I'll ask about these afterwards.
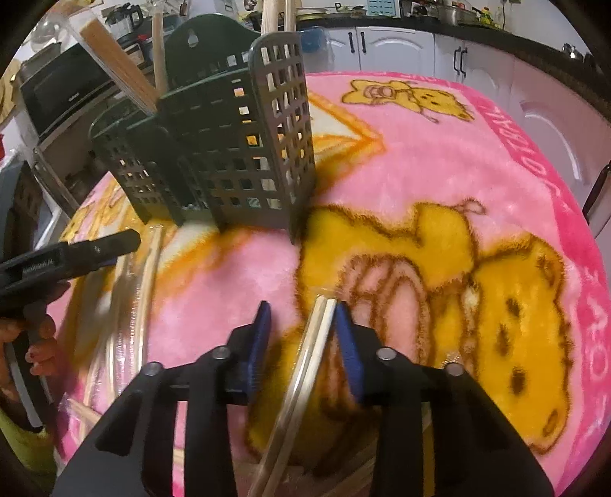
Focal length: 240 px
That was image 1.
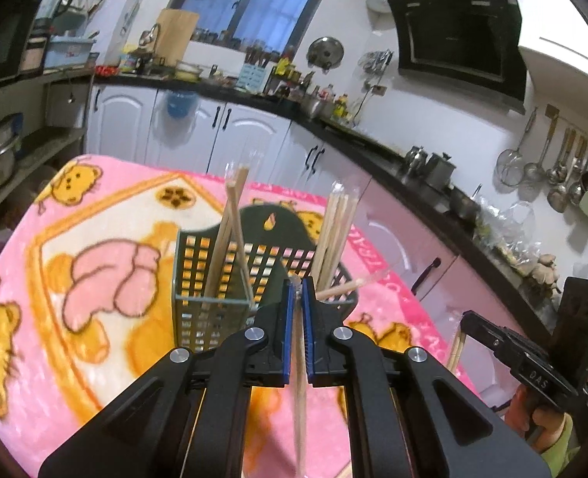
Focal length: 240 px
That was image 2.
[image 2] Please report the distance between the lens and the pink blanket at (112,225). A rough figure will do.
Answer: It's 31 cm away.
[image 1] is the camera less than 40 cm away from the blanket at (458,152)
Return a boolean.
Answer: True
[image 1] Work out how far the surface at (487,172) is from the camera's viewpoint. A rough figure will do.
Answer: About 16 cm.
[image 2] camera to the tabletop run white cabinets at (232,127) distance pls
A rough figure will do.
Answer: Looks like 123 cm.
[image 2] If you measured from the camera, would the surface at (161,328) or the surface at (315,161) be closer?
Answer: The surface at (161,328) sits closer.
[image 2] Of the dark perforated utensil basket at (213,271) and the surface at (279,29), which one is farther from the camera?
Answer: The surface at (279,29), by depth.
